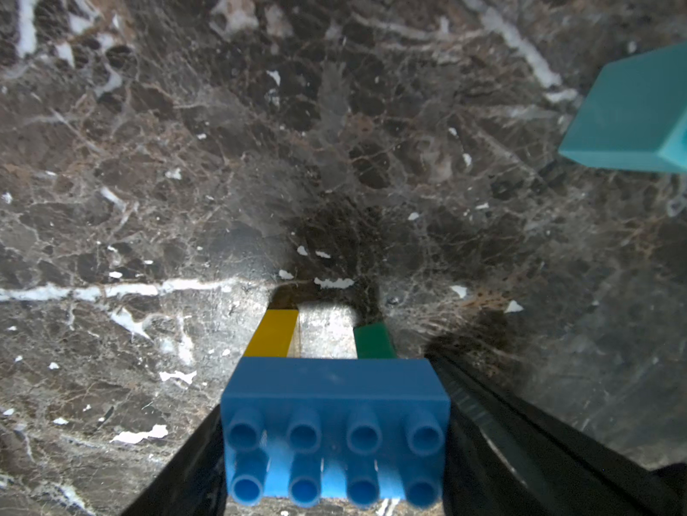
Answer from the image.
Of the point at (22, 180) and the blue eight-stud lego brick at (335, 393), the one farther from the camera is the point at (22, 180).
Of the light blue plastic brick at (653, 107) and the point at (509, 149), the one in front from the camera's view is the light blue plastic brick at (653, 107).
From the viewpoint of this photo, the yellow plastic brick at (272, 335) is 5 inches away.
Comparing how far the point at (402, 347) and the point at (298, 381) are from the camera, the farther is the point at (402, 347).
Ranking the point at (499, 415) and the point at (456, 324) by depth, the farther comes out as the point at (456, 324).
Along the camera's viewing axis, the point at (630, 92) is 4 inches out.
